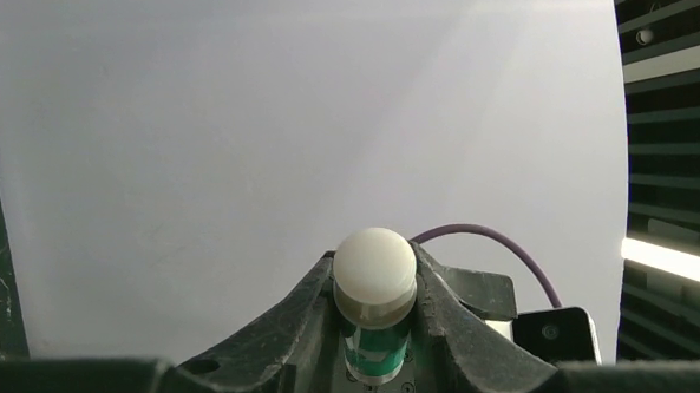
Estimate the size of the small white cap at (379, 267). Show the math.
Real size ≈ 1.8 cm
Endpoints: (333, 267), (416, 267)
Size in the image = 416 - 333 = 83 px
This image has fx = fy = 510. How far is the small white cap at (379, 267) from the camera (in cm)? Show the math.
Distance from the camera = focal length · real size / size in the image = 510 · 1.8 / 83 = 11.1 cm
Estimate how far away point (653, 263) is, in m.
2.59
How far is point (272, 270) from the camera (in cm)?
80.2
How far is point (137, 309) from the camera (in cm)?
78.1
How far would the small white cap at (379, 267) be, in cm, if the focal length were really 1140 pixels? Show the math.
Distance from the camera = focal length · real size / size in the image = 1140 · 1.8 / 83 = 24.7 cm
